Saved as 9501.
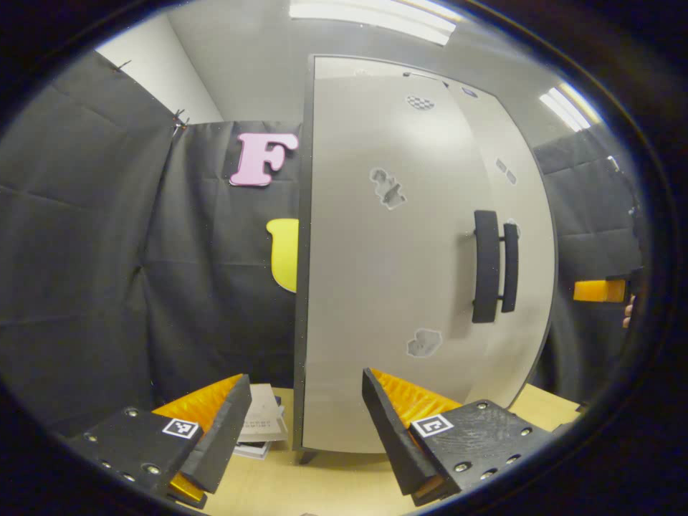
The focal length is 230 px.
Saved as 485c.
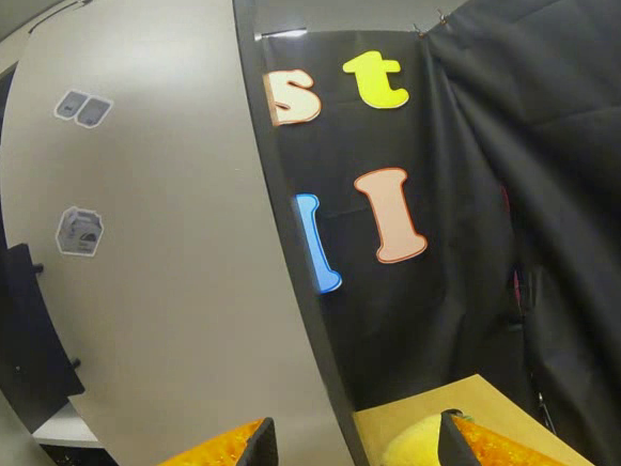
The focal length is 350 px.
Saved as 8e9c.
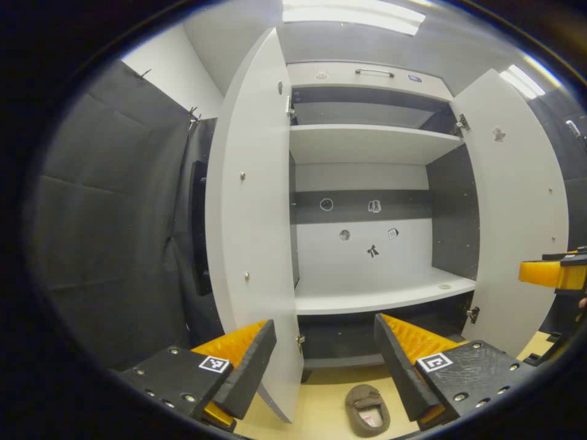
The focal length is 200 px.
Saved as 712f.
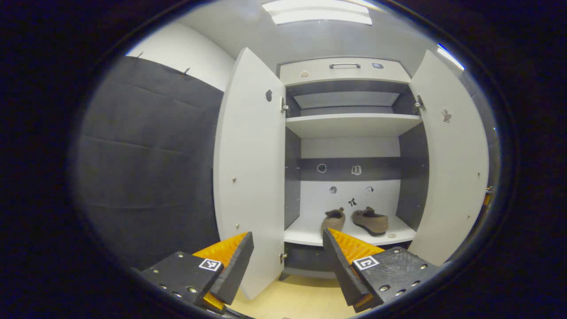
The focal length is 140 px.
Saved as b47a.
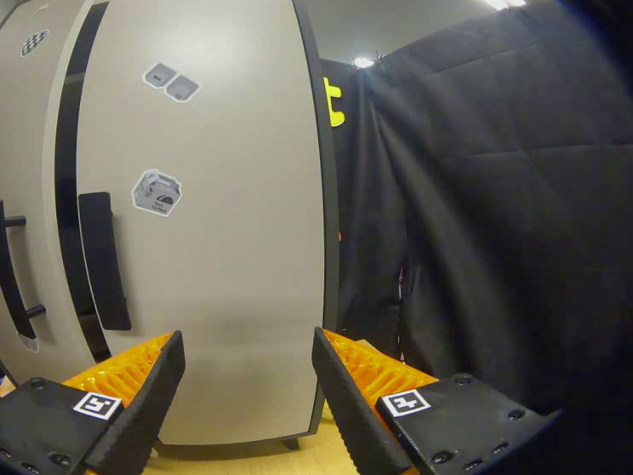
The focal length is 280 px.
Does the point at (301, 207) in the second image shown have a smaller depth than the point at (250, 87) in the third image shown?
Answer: no
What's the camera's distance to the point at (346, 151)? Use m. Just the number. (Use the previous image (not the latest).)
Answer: 0.623
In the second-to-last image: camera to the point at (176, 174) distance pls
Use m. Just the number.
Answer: 0.739
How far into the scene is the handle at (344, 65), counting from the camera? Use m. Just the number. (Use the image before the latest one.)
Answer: 0.373
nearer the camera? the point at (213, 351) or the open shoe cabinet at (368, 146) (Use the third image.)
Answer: point at (213, 351)
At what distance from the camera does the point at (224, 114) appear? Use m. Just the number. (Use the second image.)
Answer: 0.260
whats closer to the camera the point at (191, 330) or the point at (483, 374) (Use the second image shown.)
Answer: point at (191, 330)
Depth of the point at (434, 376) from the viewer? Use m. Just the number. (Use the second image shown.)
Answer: 1.029
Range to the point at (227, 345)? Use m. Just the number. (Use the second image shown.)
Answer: 0.259
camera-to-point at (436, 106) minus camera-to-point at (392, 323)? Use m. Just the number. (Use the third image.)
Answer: 0.294
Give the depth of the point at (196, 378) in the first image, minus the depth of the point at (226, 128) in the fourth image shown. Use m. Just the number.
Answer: 0.496
